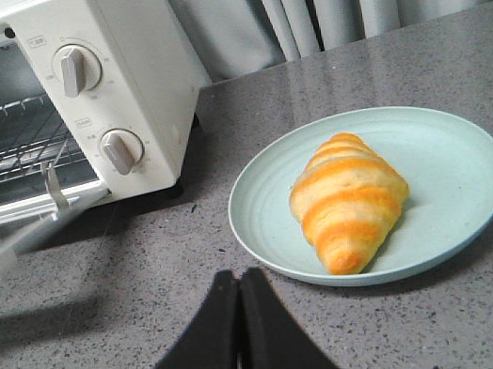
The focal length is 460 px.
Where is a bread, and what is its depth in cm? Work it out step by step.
Pixel: (347, 195)
Endpoints: (309, 243), (383, 160)
Apparent span = √((383 - 309)² + (243 - 160)²) = 111 px
True span ≈ 7.8 cm
Depth = focal length · true span / apparent span = 460 · 7.8 / 111 = 32.3 cm
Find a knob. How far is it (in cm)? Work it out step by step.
Pixel: (121, 146)
Endpoints: (106, 133), (136, 162)
Apparent span = √((136 - 106)² + (162 - 133)²) = 42 px
True span ≈ 3.5 cm
Depth = focal length · true span / apparent span = 460 · 3.5 / 42 = 38.3 cm
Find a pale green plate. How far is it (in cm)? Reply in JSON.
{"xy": [452, 164], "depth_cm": 35.7}
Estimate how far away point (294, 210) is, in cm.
33.9
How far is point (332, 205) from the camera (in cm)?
30.8
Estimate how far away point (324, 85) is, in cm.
56.0
